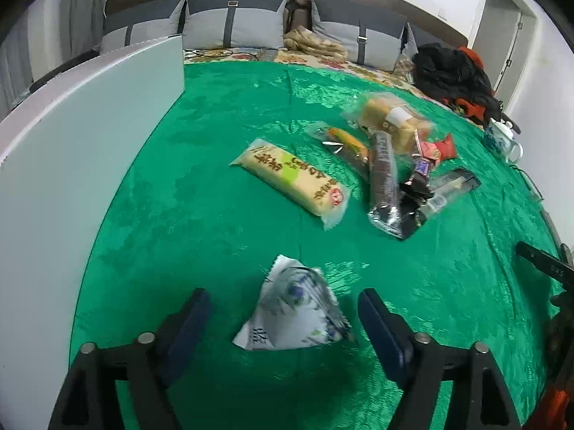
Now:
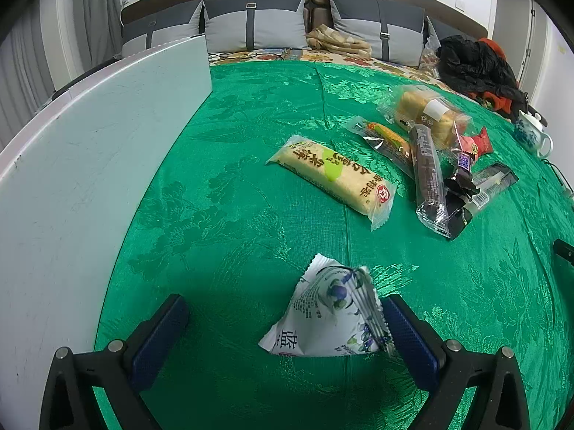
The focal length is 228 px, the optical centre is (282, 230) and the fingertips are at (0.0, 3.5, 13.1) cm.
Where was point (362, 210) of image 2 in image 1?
[316, 211]
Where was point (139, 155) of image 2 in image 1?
[112, 155]
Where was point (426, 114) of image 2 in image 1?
[388, 120]
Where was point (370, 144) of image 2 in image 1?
[330, 149]
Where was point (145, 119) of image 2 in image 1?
[119, 120]
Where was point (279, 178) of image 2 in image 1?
[240, 180]
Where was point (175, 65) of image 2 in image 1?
[151, 66]
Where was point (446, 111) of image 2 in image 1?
[409, 119]
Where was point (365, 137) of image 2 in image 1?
[325, 143]
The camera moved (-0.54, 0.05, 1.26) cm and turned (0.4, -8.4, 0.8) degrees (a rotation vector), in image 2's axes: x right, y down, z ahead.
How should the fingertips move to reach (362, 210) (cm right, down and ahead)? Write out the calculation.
Same point in image 1: (316, 211)
Lens distortion: too large to triangulate
Depth ≈ 13.8 cm
Right of the camera ≈ 5.1 cm
Down from the camera ≈ -1.3 cm
From the fingertips = (right, down, depth) − fingertips = (5.1, -1.3, 13.8) − (0.0, 3.5, 13.1) = (5.1, -4.8, 0.7) cm
Between the fingers? no
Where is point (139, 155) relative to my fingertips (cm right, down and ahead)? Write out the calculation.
Same point in image 1: (112, 155)
Lens distortion: too large to triangulate
Depth ≈ 14.7 cm
Right of the camera ≈ -11.4 cm
Down from the camera ≈ -6.0 cm
From the fingertips = (right, down, depth) − fingertips = (-11.4, -6.0, 14.7) − (0.0, 3.5, 13.1) = (-11.4, -9.5, 1.6) cm
Between the fingers? no
